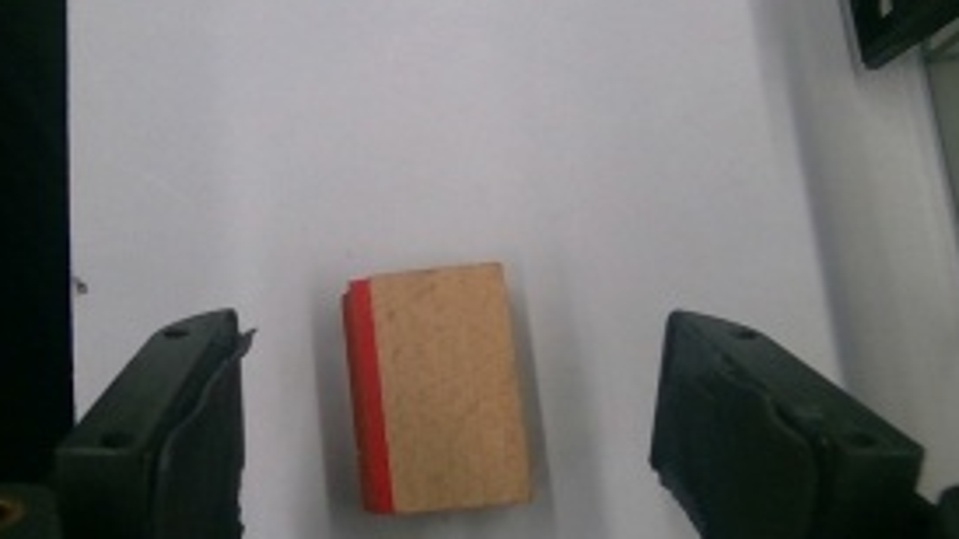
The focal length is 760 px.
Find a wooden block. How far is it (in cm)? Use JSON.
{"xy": [428, 320], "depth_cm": 11.2}
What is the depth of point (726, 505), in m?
0.081
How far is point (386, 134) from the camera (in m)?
0.134
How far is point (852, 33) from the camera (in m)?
0.130
